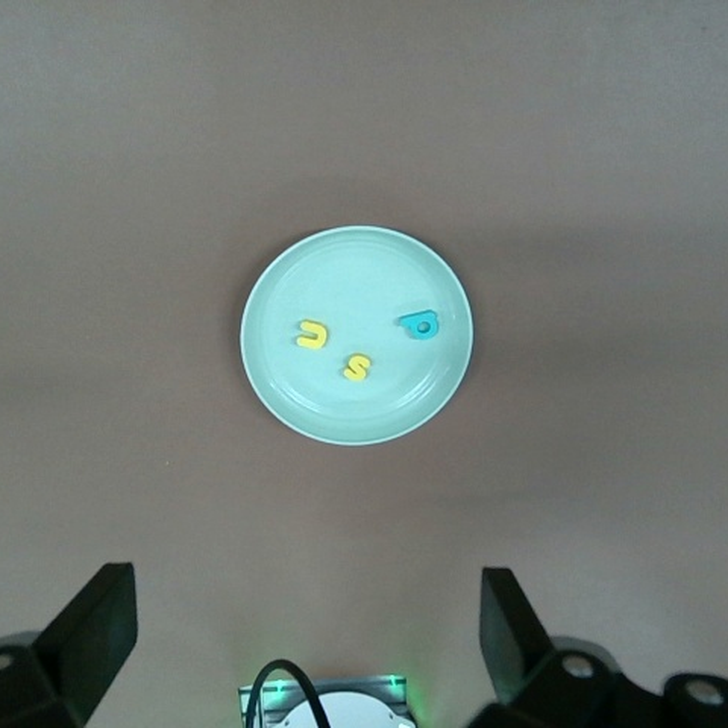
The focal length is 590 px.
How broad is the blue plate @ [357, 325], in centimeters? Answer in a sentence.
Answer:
For the blue plate @ [357, 325], the width is 19.7 cm.
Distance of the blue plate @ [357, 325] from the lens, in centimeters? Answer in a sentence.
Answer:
In camera coordinates, the blue plate @ [357, 325] has a depth of 51.2 cm.
